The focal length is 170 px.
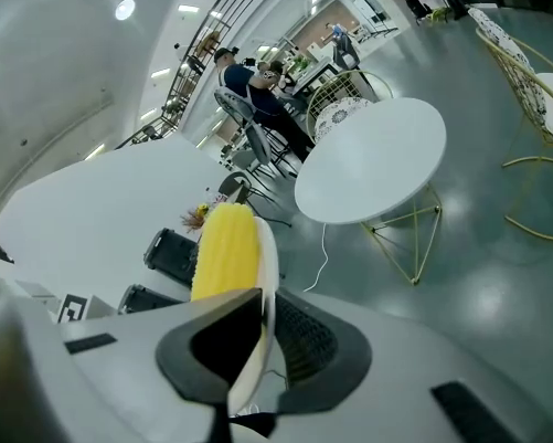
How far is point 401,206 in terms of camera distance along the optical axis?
0.88 m

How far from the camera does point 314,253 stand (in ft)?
4.18

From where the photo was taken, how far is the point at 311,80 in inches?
62.33

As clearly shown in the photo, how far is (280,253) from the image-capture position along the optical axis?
1.60 metres

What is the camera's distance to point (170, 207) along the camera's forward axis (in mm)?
2568

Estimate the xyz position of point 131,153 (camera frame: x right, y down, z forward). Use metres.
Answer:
(-2.857, -1.310, 2.495)

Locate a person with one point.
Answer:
(257, 87)

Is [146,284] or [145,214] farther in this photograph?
[145,214]

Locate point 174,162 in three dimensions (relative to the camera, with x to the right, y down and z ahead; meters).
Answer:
(-2.151, -1.218, 3.067)

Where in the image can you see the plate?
[264, 280]

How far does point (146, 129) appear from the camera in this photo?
171.53 inches

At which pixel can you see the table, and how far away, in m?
[372,171], 0.367 m

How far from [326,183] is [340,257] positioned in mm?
726

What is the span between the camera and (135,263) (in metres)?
1.86

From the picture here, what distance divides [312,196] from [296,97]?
205.6cm

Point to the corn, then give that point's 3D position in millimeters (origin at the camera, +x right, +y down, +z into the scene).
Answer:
(225, 252), at (-39, 24, 126)

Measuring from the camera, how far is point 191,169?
3.25m

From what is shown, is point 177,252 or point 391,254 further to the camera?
point 177,252

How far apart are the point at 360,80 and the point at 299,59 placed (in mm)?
944

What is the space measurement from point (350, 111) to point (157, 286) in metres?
2.81

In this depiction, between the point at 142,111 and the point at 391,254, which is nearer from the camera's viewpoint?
the point at 391,254
